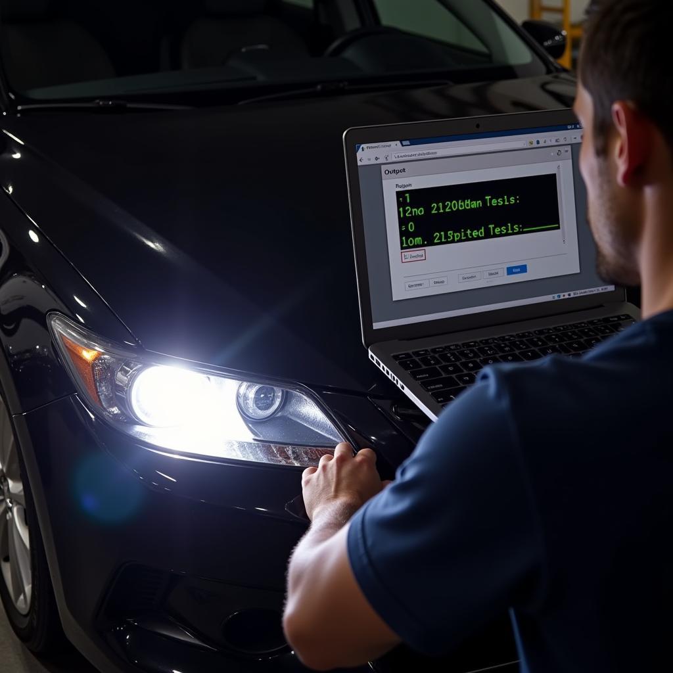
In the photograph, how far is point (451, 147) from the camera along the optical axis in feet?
5.15

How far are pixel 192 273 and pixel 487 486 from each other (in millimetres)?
936

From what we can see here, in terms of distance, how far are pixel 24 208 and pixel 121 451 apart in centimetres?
51

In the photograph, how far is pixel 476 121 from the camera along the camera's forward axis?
158 centimetres

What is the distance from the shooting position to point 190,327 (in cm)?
145

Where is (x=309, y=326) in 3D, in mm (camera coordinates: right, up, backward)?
(-42, 16, -1509)

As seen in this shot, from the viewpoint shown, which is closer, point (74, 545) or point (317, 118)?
point (74, 545)

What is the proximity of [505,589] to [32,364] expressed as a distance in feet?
3.33

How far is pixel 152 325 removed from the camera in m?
1.44

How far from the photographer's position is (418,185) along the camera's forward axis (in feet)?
5.08

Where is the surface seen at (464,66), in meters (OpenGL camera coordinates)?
(0.33, 0.70, -2.50)

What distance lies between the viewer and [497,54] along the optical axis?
267 centimetres

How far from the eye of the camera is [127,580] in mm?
1396

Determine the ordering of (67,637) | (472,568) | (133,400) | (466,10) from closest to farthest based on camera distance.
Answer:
(472,568) < (133,400) < (67,637) < (466,10)

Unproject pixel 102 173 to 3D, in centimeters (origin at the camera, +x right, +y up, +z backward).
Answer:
(-43, 30, -176)

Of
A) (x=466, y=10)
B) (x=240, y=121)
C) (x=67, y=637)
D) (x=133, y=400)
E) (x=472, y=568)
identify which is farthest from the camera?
(x=466, y=10)

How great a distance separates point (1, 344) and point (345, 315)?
57 centimetres

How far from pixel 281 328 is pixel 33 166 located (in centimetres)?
61

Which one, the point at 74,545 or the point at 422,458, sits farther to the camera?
the point at 74,545

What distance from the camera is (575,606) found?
73 centimetres

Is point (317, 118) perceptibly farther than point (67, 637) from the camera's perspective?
Yes

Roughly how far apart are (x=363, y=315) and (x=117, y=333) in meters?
0.38

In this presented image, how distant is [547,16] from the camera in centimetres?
923
